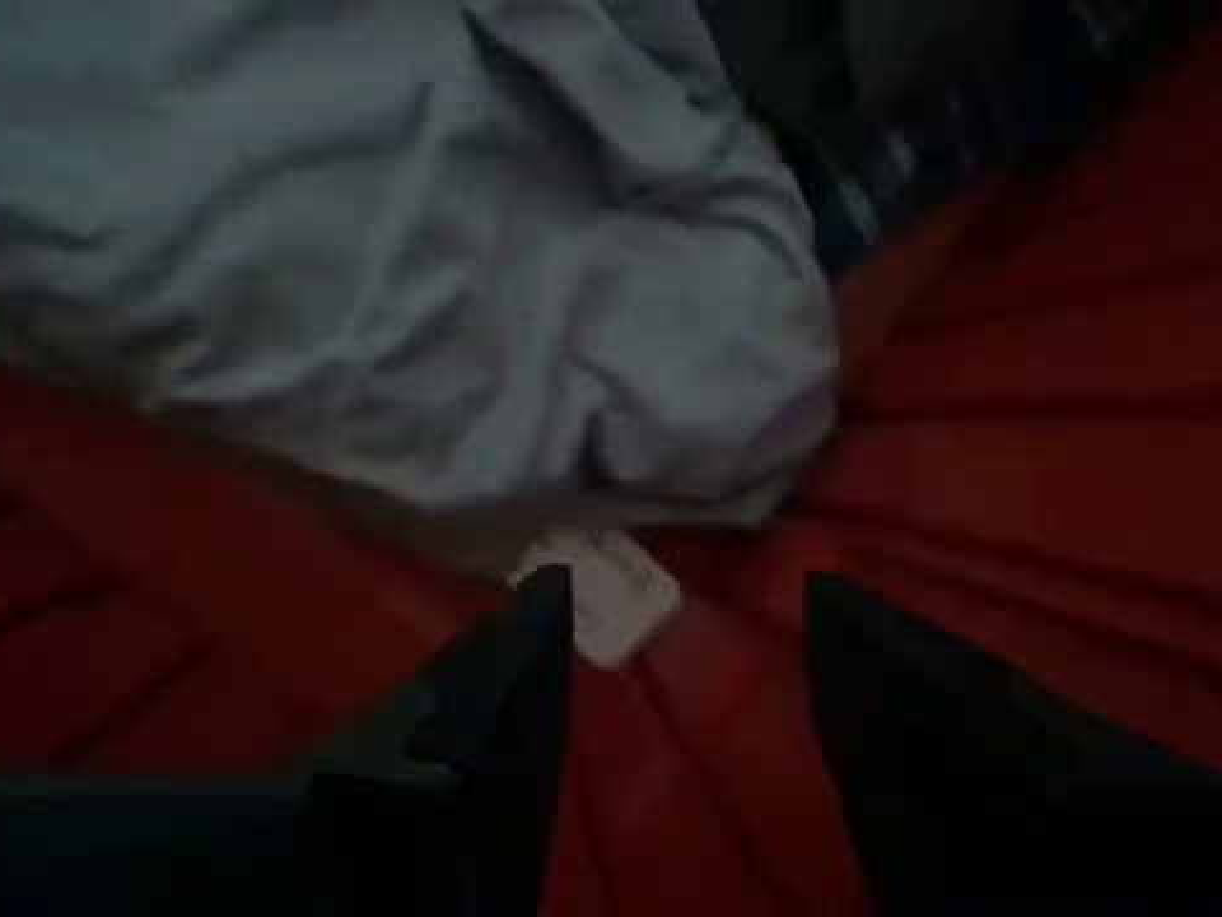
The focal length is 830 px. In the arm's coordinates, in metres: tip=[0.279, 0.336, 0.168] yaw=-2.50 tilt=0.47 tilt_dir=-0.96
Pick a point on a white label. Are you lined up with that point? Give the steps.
White label: at (622, 589)
Going straight down, the gripper lands at: (655, 585)
Gap right in the picture ~ -0.010 m
Gap up in the picture ~ -0.001 m
Picture right, in the arm's axes = (cos(yaw), sin(yaw)) = (cos(-2.50), sin(-2.50)) = (-0.801, -0.598)
Picture up, in the arm's axes = (-sin(yaw), cos(yaw)) = (0.598, -0.801)
Move = gap right * picture right + gap up * picture up = -0.010 * (-0.801, -0.598) + (-0.001) * (0.598, -0.801) = (0.007, 0.007) m
Target = tip + move = (0.279, 0.336) + (0.007, 0.007) = (0.286, 0.343) m
Distance to move = sqrt(0.007**2 + 0.007**2) = 0.010 m
Lined up (within 0.02 m)? 0.010 < 0.02, so yes
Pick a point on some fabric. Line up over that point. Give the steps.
Fabric: at (400, 233)
Going straight down, the gripper lands at: (655, 585)
Gap right in the picture ~ -0.060 m
Gap up in the picture ~ 0.080 m
Picture right, in the arm's axes = (cos(yaw), sin(yaw)) = (cos(-2.50), sin(-2.50)) = (-0.801, -0.598)
Picture up, in the arm's axes = (-sin(yaw), cos(yaw)) = (0.598, -0.801)
Move = gap right * picture right + gap up * picture up = -0.060 * (-0.801, -0.598) + 0.080 * (0.598, -0.801) = (0.096, -0.028) m
Target = tip + move = (0.279, 0.336) + (0.096, -0.028) = (0.375, 0.308) m
Distance to move = sqrt(0.096**2 + (-0.028)**2) = 0.100 m
Already lined up (within 0.02 m)? 0.100 >= 0.02, so no
